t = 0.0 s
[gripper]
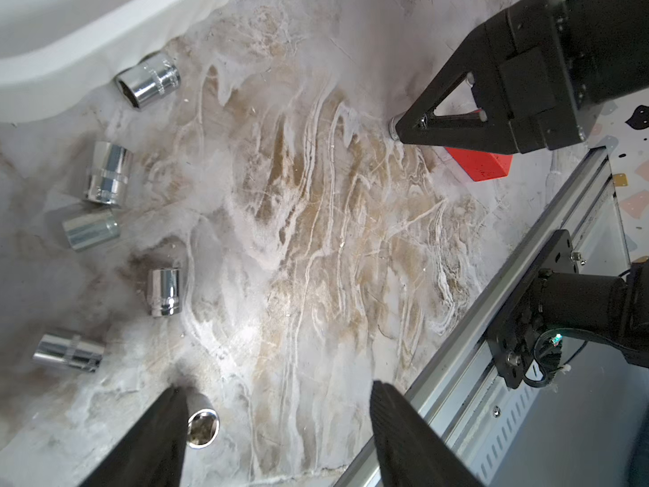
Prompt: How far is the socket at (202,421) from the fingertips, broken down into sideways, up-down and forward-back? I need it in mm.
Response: About 35 mm left, 46 mm down and 23 mm forward.

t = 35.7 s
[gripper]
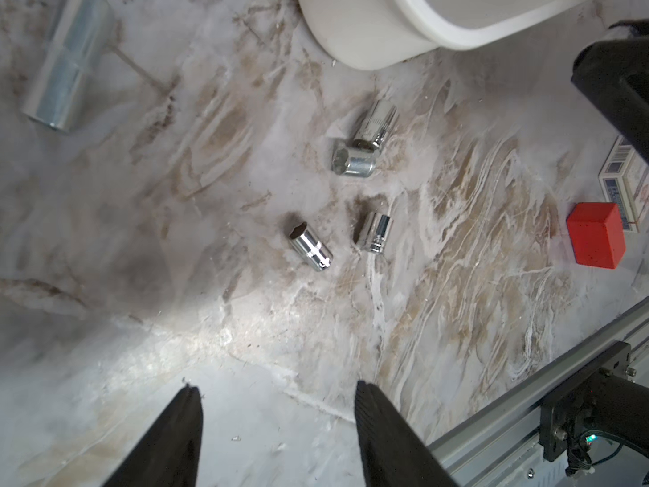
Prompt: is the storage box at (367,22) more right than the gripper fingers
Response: Yes.

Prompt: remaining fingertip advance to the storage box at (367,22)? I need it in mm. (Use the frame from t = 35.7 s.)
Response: About 83 mm along the axis.

